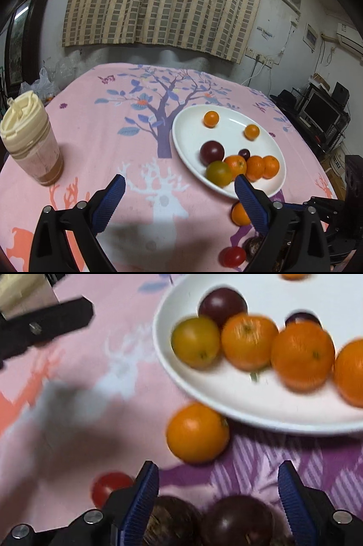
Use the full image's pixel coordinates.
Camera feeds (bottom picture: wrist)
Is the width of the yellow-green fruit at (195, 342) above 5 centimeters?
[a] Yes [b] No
[b]
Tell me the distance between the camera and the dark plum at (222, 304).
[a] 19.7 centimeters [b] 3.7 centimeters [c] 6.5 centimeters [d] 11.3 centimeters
[a]
